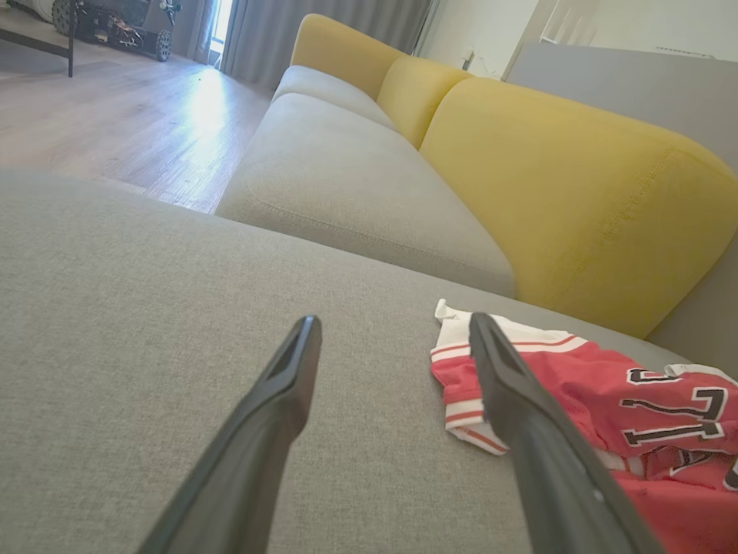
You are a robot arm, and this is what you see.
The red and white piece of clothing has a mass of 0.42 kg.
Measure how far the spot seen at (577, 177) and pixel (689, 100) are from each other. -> 45.8cm
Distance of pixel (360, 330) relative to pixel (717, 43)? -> 152.7cm
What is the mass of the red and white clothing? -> Its mass is 0.42 kg.
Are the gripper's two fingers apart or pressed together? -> Apart
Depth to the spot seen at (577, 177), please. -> 70.7cm
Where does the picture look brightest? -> It is brightest at the window gap in the background and where its light reflects off the floor.
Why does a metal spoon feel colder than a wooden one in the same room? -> Metal conducts heat away from your hand faster than wood does.
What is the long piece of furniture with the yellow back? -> A sofa
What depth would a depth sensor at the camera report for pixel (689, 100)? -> 84.6cm
